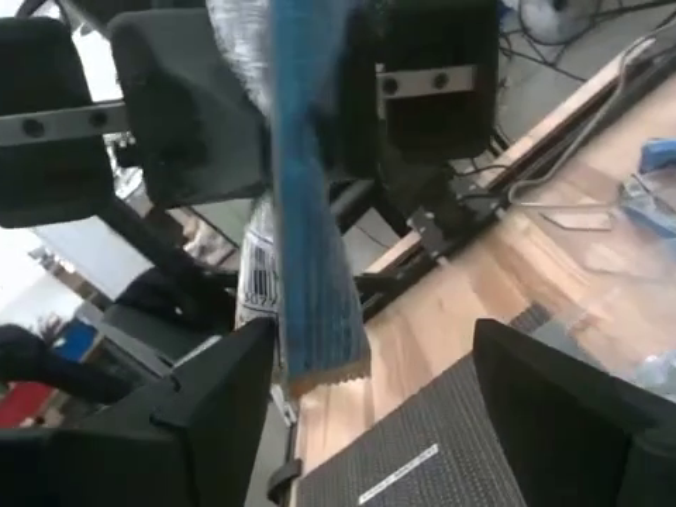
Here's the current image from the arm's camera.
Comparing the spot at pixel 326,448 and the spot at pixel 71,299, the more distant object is the spot at pixel 71,299.
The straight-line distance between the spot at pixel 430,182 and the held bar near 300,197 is 24 inches.
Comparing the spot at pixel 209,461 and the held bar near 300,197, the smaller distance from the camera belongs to the spot at pixel 209,461.
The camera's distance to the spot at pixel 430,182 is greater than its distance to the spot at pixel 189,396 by 24 inches.
